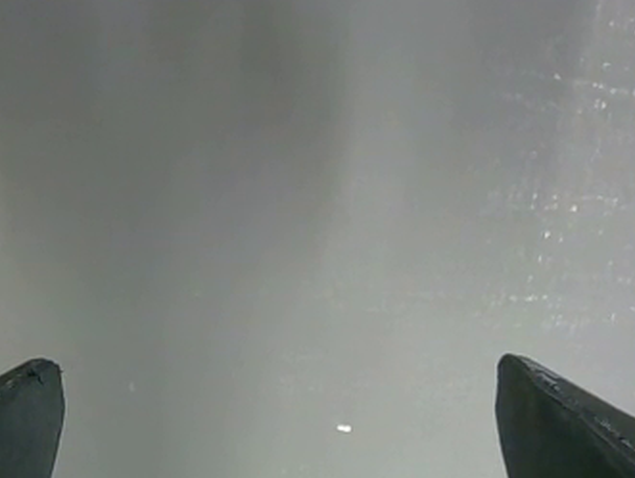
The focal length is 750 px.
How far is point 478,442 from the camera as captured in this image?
0.790 feet

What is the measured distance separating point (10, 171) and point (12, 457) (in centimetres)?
10.3

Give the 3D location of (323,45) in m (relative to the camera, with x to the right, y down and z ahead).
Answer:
(0.001, -0.047, 0.187)

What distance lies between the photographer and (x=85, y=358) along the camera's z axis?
223 millimetres

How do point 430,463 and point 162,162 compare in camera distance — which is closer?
point 162,162

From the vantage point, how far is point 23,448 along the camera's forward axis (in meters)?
0.123

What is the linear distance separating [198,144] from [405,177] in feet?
0.182

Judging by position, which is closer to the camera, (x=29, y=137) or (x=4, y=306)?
(x=29, y=137)

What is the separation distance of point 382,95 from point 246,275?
0.063 metres

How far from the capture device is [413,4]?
18.4 centimetres

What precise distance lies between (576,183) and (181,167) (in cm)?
10.5

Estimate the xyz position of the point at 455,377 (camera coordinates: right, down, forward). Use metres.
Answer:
(0.042, 0.042, 0.230)

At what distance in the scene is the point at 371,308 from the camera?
0.219 metres

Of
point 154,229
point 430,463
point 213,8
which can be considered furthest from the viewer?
point 430,463

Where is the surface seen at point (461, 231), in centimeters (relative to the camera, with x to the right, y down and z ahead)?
(3.9, -0.2, 20.9)

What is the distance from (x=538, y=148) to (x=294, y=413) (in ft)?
0.352

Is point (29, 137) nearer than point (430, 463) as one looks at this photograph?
Yes

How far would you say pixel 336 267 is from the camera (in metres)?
0.213

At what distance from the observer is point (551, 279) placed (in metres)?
0.216

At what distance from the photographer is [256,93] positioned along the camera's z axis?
0.629ft

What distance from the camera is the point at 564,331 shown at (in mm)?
224

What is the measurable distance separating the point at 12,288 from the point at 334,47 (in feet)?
0.375

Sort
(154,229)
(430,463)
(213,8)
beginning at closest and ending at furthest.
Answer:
(213,8), (154,229), (430,463)
